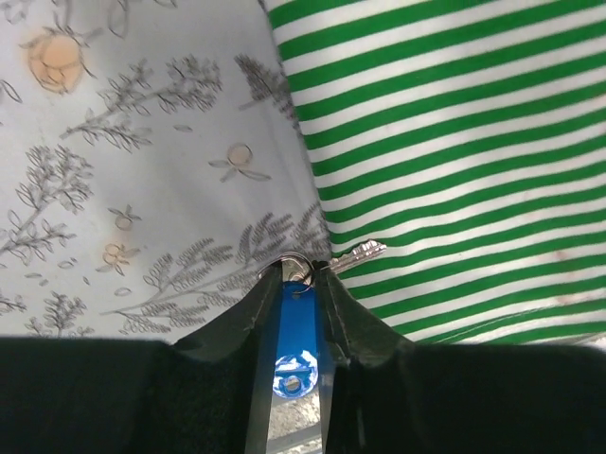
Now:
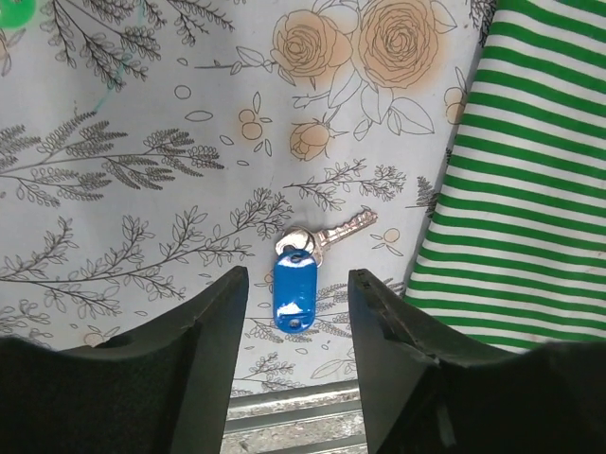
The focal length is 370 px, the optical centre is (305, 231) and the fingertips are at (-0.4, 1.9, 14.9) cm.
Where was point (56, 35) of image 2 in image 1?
out of view
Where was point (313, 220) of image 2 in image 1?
[125, 169]
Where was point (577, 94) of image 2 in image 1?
out of view
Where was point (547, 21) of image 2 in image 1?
out of view
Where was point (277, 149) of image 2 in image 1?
[26, 91]
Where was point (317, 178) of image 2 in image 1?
[95, 109]
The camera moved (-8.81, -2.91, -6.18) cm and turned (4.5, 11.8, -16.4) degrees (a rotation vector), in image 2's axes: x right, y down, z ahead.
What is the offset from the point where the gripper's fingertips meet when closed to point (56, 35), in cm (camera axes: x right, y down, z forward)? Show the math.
Same point in image 1: out of view, so can't triangulate
Depth ≈ 13.8 cm
Right of the camera ≈ -9.4 cm
Down from the camera ≈ -7.5 cm
From the fingertips = (right, down, depth) - fingertips = (-9.4, -7.5, 13.8) - (-0.4, 1.9, 14.9) = (-9.0, -9.4, -1.1) cm
Between the fingers? no
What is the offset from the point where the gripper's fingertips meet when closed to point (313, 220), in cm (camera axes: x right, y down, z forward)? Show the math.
Same point in image 1: (125, 169)
Lens distortion: small
With the camera's turn undone = (125, 169) rotated by (-4.5, -11.8, 16.4) degrees = (49, 127)
Shift in x = 49 - 313 = -264 px
Pixels from centre = 49 - 305 = -256 px
Depth = (focal length · move right - pixels from centre · move ahead) / shift = (370 · (-8.81) - (-256) · (-6.18)) / (-264) = (-3259.7 - 1582.08) / (-264) = -4841.78 / (-264) = 18.3 cm
Right of the camera = (x - centre x) · depth / focal length = (313 - 305) · 18.3 / 370 = 0.4 cm
Down from the camera = (y - centre y) · depth / focal length = (220 - 231) · 18.3 / 370 = -0.5 cm
From the fingertips = (right, down, depth) - fingertips = (0.4, -0.5, 18.3) - (-0.4, 1.9, 14.9) = (0.8, -2.4, 3.4) cm
Between the fingers? no
